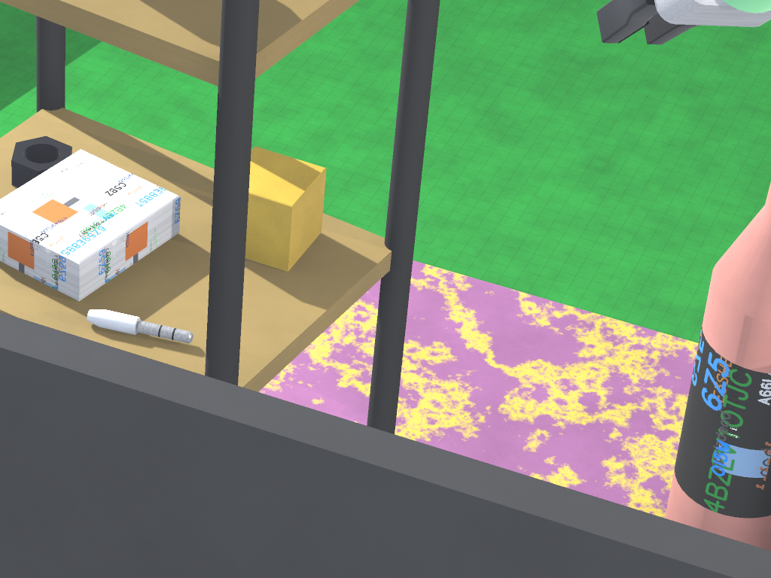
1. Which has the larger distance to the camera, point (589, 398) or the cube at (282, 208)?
point (589, 398)
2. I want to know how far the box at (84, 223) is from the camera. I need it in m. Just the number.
1.34
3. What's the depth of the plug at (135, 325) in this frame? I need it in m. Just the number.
1.30
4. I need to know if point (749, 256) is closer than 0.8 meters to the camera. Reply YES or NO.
NO.
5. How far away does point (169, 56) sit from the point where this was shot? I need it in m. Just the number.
1.16
